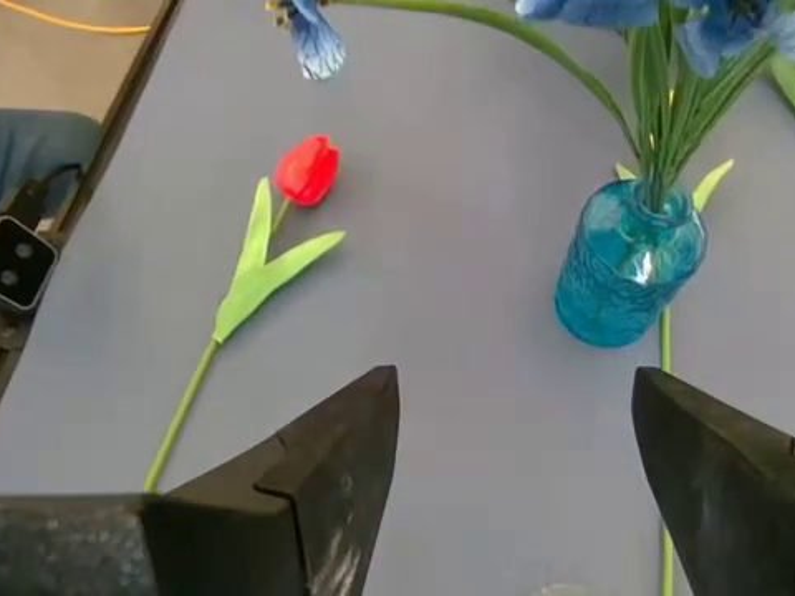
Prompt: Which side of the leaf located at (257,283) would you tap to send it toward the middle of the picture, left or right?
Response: left

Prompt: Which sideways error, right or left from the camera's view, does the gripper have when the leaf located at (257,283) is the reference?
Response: right

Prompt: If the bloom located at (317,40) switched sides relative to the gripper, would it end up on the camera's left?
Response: no

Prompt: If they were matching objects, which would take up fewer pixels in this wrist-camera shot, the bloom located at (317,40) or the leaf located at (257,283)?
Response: the leaf

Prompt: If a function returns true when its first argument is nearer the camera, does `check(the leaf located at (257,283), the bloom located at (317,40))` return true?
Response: no

